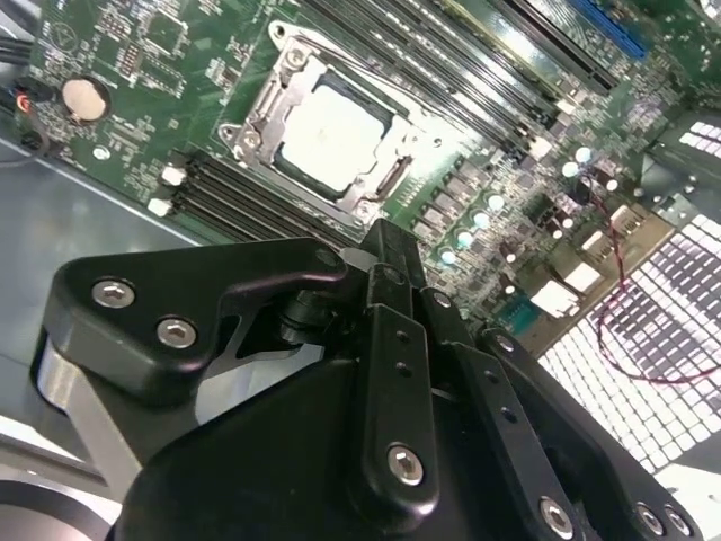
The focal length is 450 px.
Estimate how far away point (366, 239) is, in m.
0.16
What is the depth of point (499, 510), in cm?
6.7
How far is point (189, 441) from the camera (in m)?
0.06
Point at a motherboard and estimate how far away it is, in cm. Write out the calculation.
Location: (487, 124)
Endpoints: (76, 166), (640, 166)
Size in the image = 640 - 76 = 564 px
Real size ≈ 31.1 cm
Distance from the camera = focal length × real size / size in the image = 450 × 31.1 / 564 = 24.8 cm
